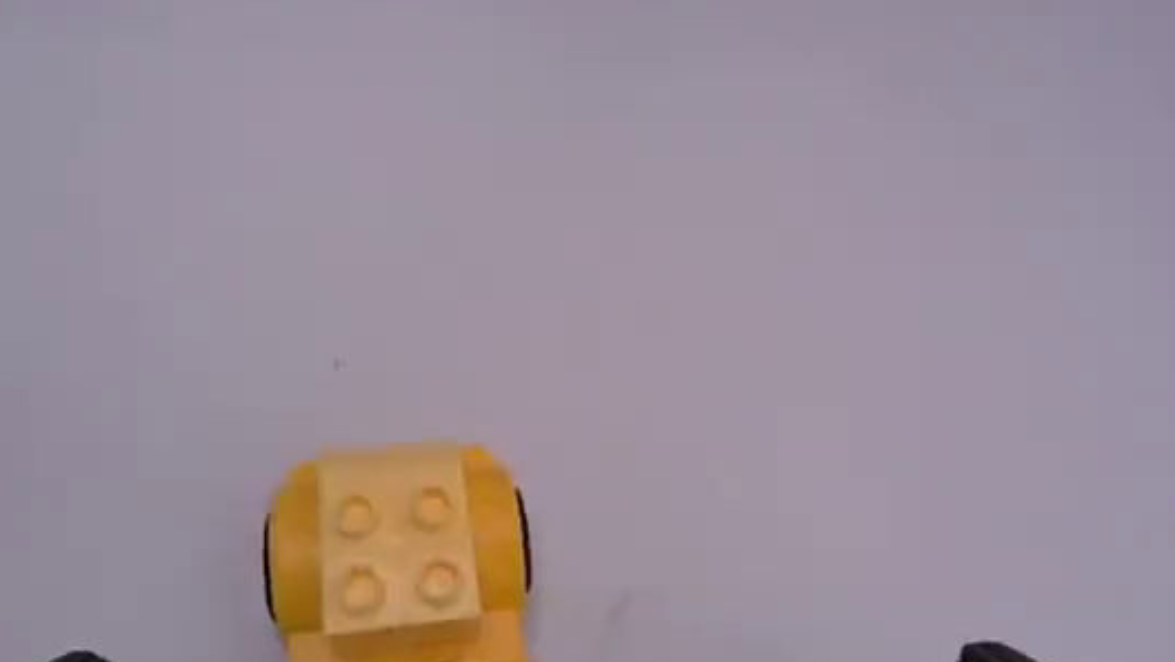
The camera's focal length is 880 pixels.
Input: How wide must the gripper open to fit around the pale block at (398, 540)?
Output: 3.1 cm
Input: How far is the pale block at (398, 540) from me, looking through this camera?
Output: 18.3 cm
